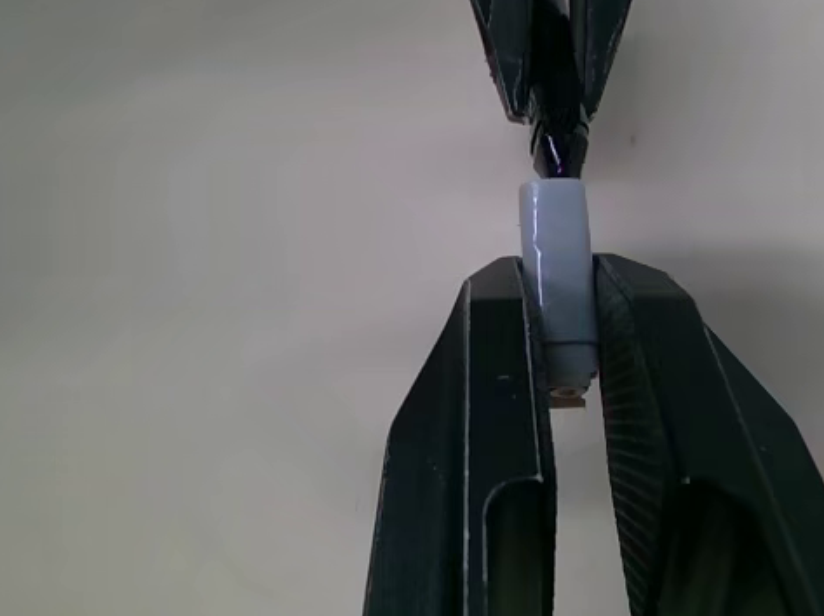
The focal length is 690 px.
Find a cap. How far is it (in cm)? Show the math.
Position in the image: (553, 249)
Edge pixels: (550, 178), (569, 397)
Span in the image = sqrt((569 - 550)^2 + (397 - 178)^2) = 220 px
Physical span: about 3.1 cm
Distance from the camera = focal length * physical span / span in the image = 690 * 3.1 / 220 = 9.7 cm
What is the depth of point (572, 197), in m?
0.099
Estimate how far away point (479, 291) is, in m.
0.082
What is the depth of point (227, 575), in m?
0.145
